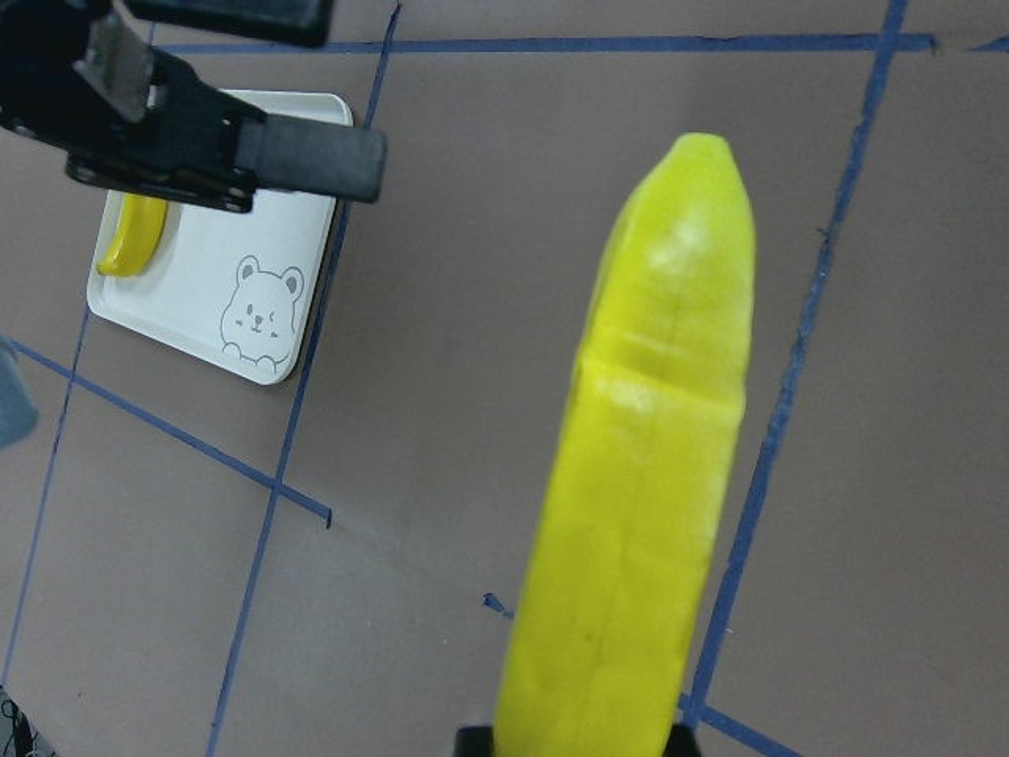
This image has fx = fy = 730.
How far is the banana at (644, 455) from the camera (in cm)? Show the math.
Physical span ~ 3.5 cm
Edge pixels: (559, 435), (728, 475)
Apparent span = sqrt((728 - 559)**2 + (475 - 435)**2) = 174 px
Distance from the camera = focal length * physical span / apparent span = 730 * 3.5 / 174 = 14.7 cm
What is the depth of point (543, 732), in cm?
14.6
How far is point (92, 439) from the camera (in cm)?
83.4
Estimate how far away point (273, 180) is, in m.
0.31
